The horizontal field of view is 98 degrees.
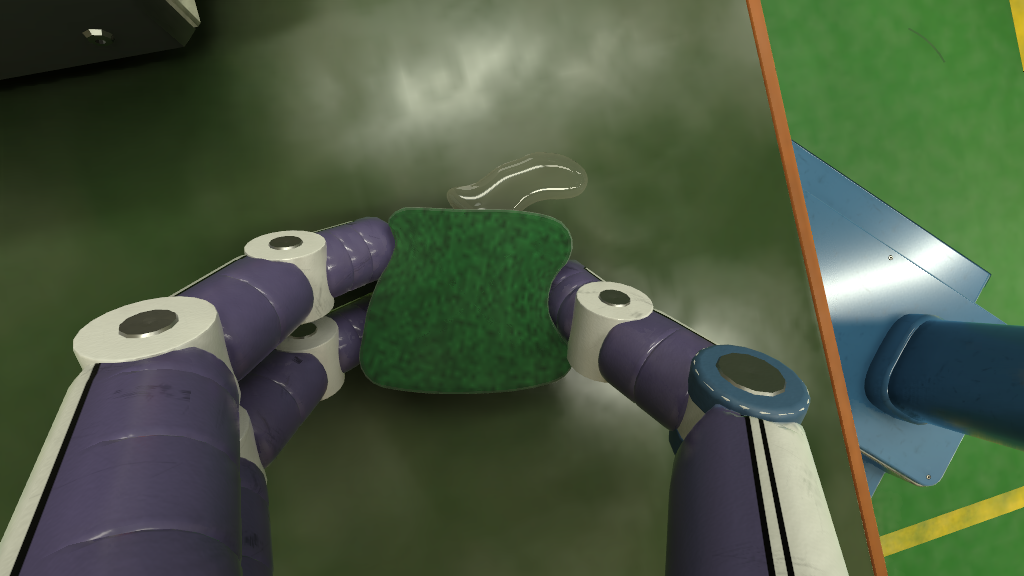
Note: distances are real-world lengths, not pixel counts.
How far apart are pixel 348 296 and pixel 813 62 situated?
1260 mm

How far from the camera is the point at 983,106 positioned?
1.08m

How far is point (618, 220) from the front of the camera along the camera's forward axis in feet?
0.48

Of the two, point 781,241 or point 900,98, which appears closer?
point 781,241

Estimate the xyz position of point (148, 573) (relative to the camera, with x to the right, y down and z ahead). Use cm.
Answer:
(-3.1, 2.4, 3.8)

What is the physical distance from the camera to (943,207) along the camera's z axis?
106.6cm

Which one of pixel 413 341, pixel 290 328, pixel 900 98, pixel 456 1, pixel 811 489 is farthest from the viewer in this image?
pixel 900 98

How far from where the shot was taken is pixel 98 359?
61mm

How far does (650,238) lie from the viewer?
0.15 meters

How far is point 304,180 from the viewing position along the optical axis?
0.447 feet

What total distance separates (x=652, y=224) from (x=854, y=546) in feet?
0.44

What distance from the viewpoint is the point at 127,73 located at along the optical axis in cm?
13.0

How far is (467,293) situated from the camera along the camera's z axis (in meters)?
0.11

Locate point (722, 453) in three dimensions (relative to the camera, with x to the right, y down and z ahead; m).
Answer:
(0.032, 0.025, 0.068)

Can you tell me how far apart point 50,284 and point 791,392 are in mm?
188

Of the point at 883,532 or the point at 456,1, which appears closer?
the point at 456,1

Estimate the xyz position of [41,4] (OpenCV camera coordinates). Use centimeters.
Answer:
(-10.0, -6.0, 9.6)

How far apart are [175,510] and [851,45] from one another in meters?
1.40

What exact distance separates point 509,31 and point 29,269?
0.16 m

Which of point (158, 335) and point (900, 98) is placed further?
point (900, 98)

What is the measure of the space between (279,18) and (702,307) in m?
0.16

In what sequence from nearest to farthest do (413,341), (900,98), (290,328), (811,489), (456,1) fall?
(811,489), (290,328), (413,341), (456,1), (900,98)

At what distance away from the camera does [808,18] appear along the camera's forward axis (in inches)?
40.18
